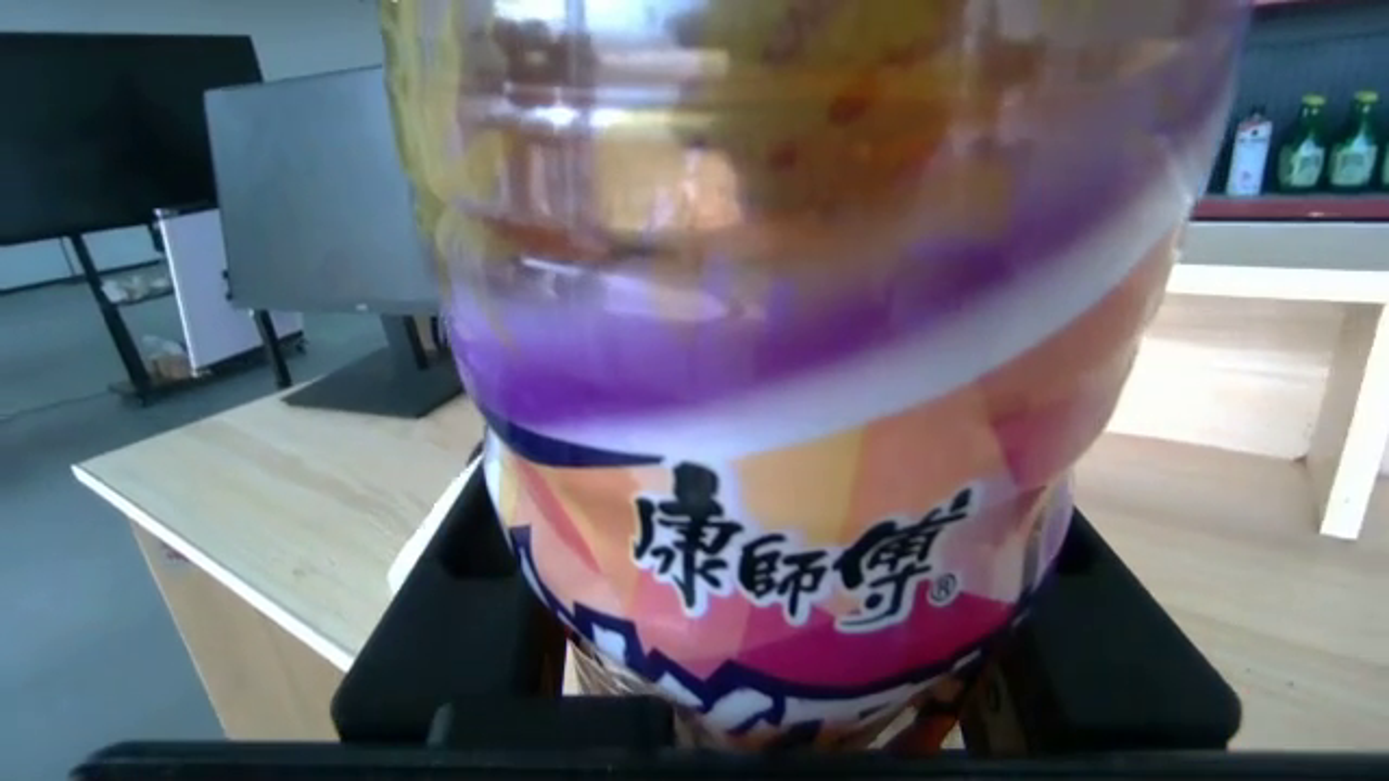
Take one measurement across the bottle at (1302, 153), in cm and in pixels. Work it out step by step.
True size ≈ 19.1 cm
Opposite edges: (1302, 98), (1302, 189)
Size in the image = 189 − 98 = 91 px
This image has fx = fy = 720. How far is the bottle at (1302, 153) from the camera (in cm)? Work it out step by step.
Depth = focal length × true size / size in the image = 720 × 19.1 / 91 = 151.1 cm
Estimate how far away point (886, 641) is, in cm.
7.0
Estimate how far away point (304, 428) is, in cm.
89.3
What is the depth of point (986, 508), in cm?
6.6
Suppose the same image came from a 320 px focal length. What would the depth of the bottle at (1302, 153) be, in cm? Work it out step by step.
Depth = focal length × true size / size in the image = 320 × 19.1 / 91 = 67.2 cm
